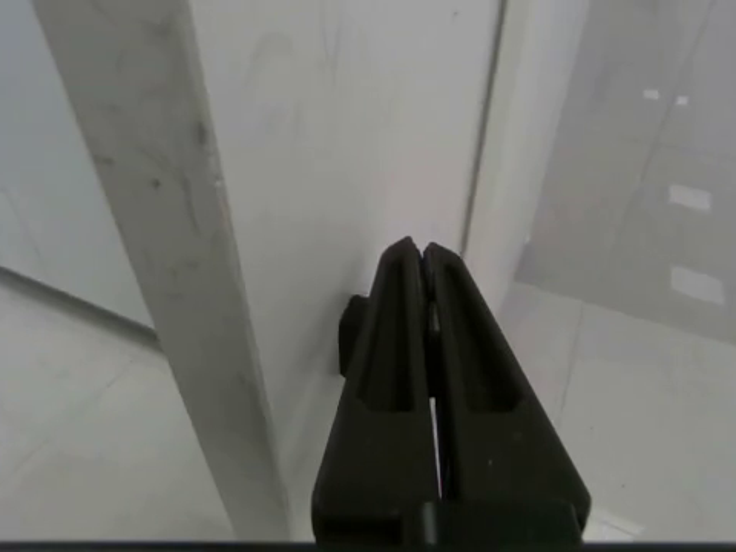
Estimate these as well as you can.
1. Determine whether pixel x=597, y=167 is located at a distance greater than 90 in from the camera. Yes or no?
no
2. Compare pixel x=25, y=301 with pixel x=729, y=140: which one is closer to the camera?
pixel x=729, y=140
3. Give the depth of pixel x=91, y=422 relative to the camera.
33.8 in
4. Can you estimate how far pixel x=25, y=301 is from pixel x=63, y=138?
19.4 in
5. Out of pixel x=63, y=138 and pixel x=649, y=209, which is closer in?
pixel x=63, y=138
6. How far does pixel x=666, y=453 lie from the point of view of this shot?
29.7 in
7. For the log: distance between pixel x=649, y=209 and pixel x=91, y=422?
43.0 in
